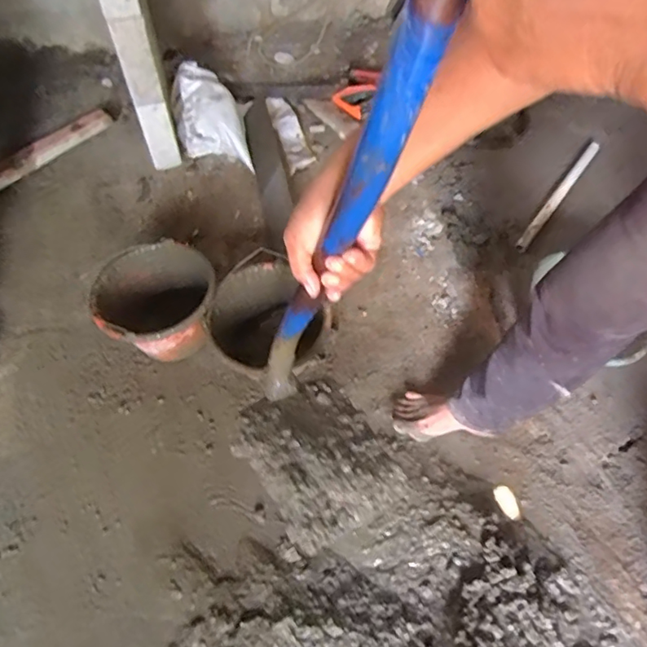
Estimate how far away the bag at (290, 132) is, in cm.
148.1
